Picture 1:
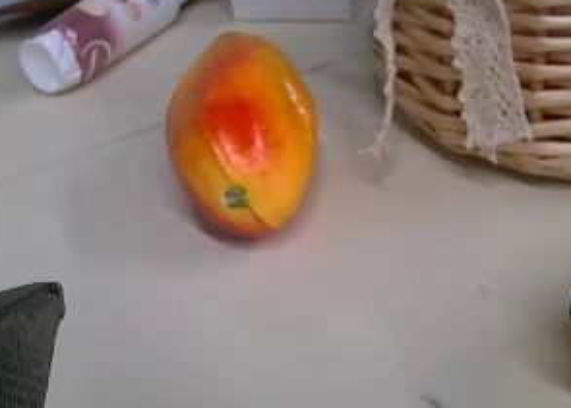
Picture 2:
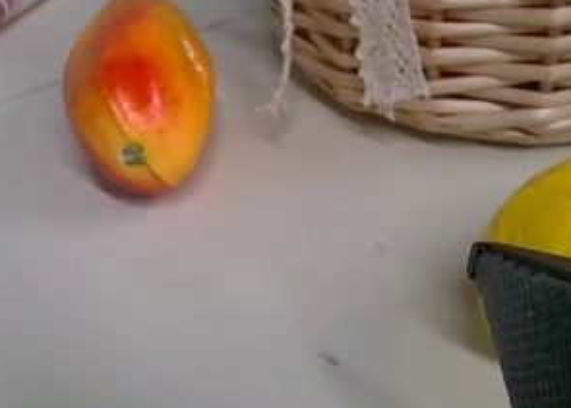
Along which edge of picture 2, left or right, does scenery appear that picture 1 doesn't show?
right
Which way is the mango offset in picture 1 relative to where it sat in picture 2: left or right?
right
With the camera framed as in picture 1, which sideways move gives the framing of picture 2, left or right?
right
